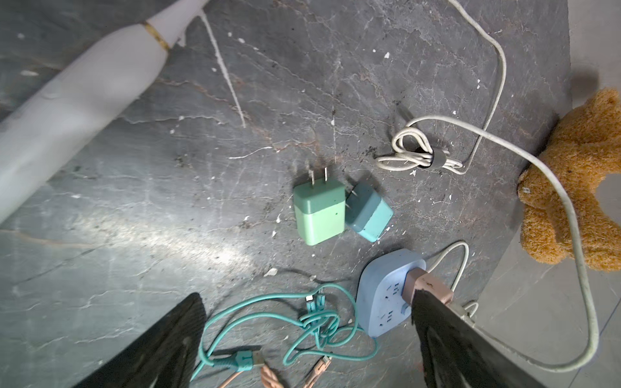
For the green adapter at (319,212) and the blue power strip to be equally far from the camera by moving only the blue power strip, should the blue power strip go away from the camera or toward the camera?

Toward the camera.

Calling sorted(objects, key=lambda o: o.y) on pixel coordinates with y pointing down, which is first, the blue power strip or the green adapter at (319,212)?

The green adapter.

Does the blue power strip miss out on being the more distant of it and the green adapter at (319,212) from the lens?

No.

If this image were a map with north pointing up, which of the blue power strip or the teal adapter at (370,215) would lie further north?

The teal adapter.

